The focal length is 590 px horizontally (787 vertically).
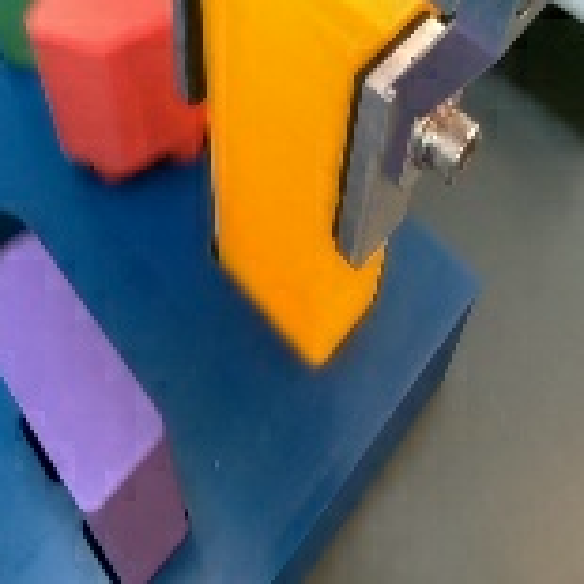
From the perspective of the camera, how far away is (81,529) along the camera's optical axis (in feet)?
0.520

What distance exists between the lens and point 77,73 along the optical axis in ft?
0.567

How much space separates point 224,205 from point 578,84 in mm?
205

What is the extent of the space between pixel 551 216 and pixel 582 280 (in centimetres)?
2.7

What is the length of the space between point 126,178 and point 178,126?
0.090 ft

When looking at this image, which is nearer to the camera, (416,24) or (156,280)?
(416,24)

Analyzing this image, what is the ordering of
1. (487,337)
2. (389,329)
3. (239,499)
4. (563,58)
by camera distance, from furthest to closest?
1. (563,58)
2. (487,337)
3. (389,329)
4. (239,499)

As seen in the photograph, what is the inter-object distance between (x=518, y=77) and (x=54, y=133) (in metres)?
0.230

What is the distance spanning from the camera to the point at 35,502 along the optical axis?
0.526 ft

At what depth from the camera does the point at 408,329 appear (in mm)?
190

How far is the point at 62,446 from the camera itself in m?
0.115

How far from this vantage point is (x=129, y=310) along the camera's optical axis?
18.8 centimetres

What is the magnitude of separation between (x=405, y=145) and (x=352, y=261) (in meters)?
0.030

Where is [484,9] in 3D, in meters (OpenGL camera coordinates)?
(0.029, 0.032, -0.090)

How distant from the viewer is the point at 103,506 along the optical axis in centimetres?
11.2

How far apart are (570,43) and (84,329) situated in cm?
25.1

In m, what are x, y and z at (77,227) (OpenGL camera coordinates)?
(-0.075, 0.017, -0.200)

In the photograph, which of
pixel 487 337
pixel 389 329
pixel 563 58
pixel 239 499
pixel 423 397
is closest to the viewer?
pixel 239 499

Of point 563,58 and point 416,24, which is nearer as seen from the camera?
point 416,24

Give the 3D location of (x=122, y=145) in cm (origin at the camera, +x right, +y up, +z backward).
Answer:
(-5.6, 3.6, -19.0)

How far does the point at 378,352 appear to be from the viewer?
186 mm

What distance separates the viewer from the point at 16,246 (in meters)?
0.134

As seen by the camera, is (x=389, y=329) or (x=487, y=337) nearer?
(x=389, y=329)
